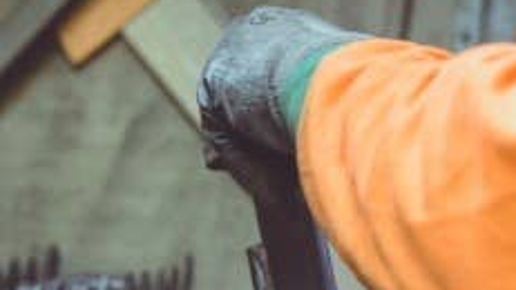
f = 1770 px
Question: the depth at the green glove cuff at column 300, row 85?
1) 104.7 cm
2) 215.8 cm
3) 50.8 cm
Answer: 1

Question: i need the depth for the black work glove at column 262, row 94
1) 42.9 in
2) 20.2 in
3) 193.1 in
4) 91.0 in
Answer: 1

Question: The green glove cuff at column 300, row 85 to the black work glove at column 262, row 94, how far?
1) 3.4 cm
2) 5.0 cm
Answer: 2

